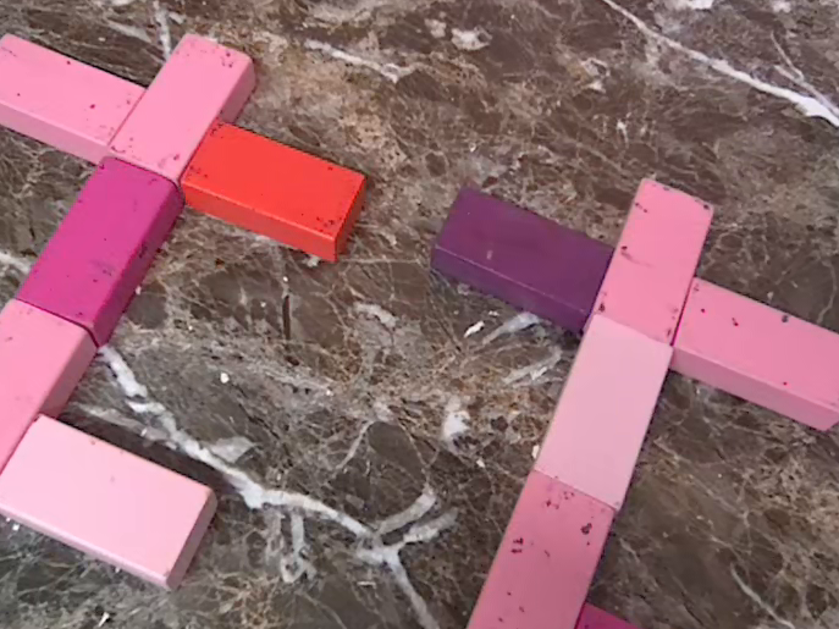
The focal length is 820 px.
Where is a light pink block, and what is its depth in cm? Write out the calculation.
Position in the image: (82, 491)
Opposite edges: (11, 459), (199, 543)
Size in the image = sqrt((199 - 11)^2 + (543 - 459)^2) = 206 px
Real size ≈ 6.3 cm
Distance = focal length * real size / size in the image = 820 * 6.3 / 206 = 25.1 cm
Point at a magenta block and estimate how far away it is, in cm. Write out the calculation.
Position in the image: (90, 266)
Opposite edges: (62, 317), (145, 171)
Size in the image = sqrt((145 - 62)^2 + (317 - 171)^2) = 168 px
Real size ≈ 5.7 cm
Distance = focal length * real size / size in the image = 820 * 5.7 / 168 = 27.8 cm
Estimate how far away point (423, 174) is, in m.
0.319
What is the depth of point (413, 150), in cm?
32.3
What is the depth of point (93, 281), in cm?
27.4
